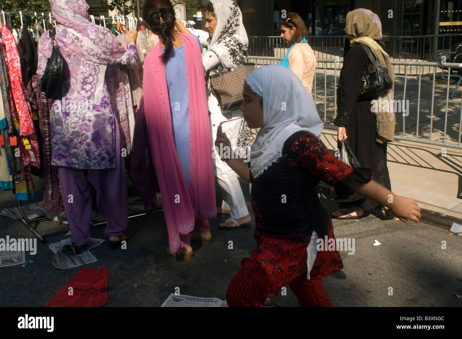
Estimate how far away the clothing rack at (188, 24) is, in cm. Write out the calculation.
Endpoints: (181, 23), (195, 23)
True size ~ 19.0 cm
Size in the image = 195 - 181 = 14 px
Focal length ~ 470 px
Distance = focal length * true size / size in the image = 470 * 19.0 / 14 = 637.9 cm
